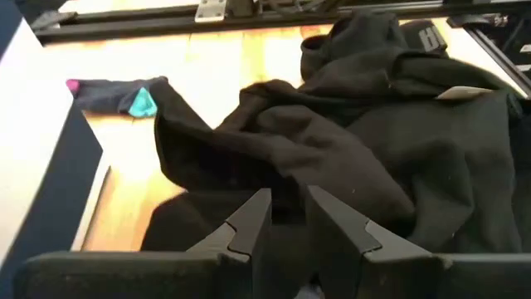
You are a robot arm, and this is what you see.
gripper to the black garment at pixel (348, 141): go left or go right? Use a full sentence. Aligning the TCP with the black garment at pixel (348, 141) requires a shift to the right.
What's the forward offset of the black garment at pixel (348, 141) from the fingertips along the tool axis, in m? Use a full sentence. Depth-wise, along the approach, the black garment at pixel (348, 141) lies in front of the fingers by 0.06 metres.
